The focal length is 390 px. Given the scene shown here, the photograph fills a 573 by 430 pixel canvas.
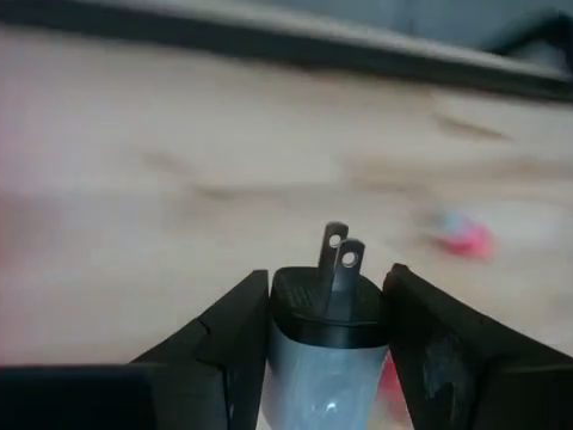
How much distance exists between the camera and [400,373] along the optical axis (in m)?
0.089

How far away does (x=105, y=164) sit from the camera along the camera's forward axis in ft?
0.770

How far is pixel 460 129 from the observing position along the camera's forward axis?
37.3 centimetres

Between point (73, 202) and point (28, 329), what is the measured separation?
0.237 feet

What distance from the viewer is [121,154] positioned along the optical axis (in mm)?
239

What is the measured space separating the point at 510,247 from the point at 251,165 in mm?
280

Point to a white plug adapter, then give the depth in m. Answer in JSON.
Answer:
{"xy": [320, 366], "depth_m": 0.085}

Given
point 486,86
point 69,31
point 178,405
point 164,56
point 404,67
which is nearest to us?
point 178,405

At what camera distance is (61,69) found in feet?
0.759

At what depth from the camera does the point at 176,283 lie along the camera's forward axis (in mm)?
243

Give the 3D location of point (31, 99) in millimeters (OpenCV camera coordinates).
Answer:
(-146, -66, 223)

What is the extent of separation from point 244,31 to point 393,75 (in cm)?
14.2

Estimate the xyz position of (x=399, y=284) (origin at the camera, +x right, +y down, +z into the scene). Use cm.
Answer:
(2.7, 1.7, 9.1)

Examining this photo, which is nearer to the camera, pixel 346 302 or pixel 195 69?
pixel 346 302

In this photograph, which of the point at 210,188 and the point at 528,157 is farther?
the point at 528,157

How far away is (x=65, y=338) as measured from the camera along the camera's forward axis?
0.701ft

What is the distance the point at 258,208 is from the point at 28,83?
0.155 m

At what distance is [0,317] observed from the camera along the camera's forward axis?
0.203 m
